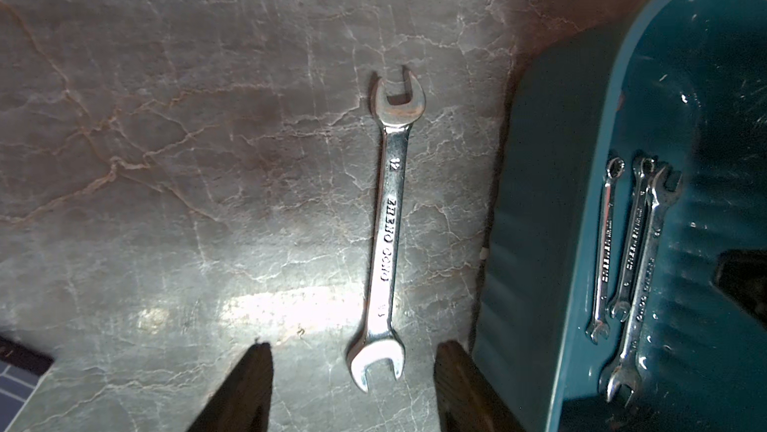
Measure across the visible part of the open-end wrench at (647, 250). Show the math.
Physical span ≈ 14.1 cm
Edge pixels: (618, 392), (666, 163)
Span in pixels = √((666 − 618)² + (392 − 163)²) = 234 px
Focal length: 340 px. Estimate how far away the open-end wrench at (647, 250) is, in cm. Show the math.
Depth = focal length × physical span ÷ span in pixels = 340 × 14.1 ÷ 234 = 20.5 cm
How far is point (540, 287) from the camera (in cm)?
13.4
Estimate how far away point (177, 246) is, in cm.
14.5
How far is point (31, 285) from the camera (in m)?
0.133
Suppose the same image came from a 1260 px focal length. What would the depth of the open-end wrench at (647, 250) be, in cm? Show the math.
Depth = focal length × physical span ÷ span in pixels = 1260 × 14.1 ÷ 234 = 75.9 cm
